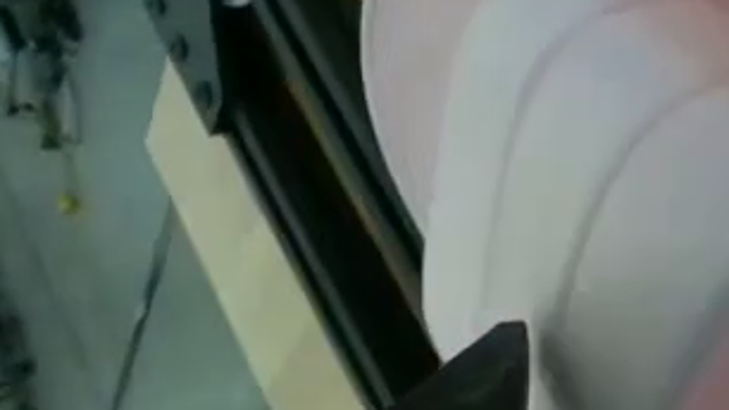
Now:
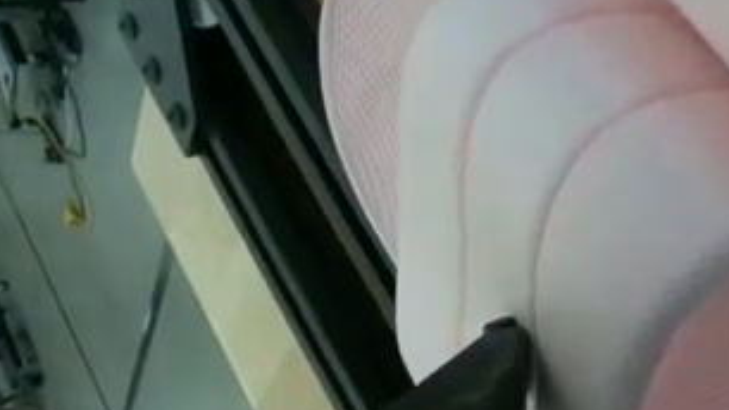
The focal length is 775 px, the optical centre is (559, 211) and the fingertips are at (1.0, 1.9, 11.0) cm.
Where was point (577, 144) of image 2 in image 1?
[637, 129]
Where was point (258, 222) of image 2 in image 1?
[282, 202]
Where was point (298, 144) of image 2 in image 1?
[329, 126]
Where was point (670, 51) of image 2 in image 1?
out of view
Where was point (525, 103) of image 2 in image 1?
[582, 86]
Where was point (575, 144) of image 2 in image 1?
[634, 129]
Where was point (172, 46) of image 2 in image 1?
[201, 25]
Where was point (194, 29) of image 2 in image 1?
[224, 8]
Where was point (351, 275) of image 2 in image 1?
[374, 257]
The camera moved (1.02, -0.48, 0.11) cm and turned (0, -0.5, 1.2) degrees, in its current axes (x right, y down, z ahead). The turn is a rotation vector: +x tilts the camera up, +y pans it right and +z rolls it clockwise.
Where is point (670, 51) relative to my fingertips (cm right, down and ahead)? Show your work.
In image 1: out of view, so can't triangulate
Depth by eye ≈ 11.0 cm
Right of the camera = (x - centre x) × depth / focal length = (670 - 559) × 11.0 / 775 = 1.6 cm
Down from the camera = (y - centre y) × depth / focal length = (51 - 211) × 11.0 / 775 = -2.3 cm
From the fingertips = (right, down, depth) - fingertips = (1.6, -2.3, 11.0) - (1.0, 1.9, 11.0) = (0.6, -4.2, 0.0) cm
Is that point where the fingertips would close? no
